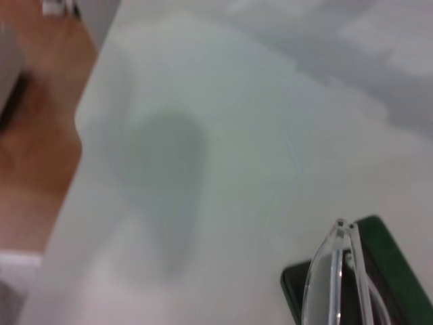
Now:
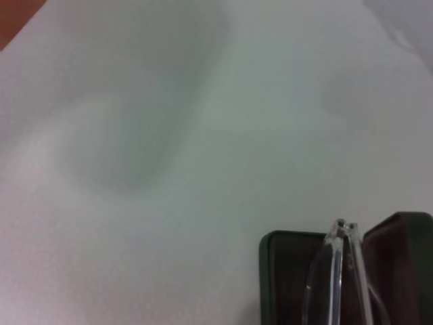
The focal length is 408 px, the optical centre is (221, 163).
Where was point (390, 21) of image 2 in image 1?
[330, 63]
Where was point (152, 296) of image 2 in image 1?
out of view
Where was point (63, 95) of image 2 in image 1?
[110, 221]
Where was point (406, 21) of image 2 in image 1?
[344, 56]
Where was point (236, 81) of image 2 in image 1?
[226, 160]
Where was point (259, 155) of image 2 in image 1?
[262, 207]
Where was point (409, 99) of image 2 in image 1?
[368, 116]
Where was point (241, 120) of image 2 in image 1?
[239, 187]
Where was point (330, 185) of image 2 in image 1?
[326, 209]
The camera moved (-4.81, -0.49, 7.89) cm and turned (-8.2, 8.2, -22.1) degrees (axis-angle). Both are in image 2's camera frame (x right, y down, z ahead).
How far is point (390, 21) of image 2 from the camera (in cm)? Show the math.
Match in image 1: (330, 63)
Lens distortion: small
Without the rotation = (330, 63) rotated by (8.2, -8.2, 22.1) degrees = (314, 43)
Disparity in x = 314 − 390 = -76 px
Pixels from centre = 314 − 221 = 93 px
Depth = (focal length × move right − pixels from centre × move ahead) / disparity = (408 × (-4.81) − 93 × 7.89) / (-76) = (-1962.48 − 733.77) / (-76) = -2696.25 / (-76) = 35.5 cm
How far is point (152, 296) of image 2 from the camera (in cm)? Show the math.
Match in image 1: out of view, so can't triangulate
Estimated depth ≈ 23.5 cm
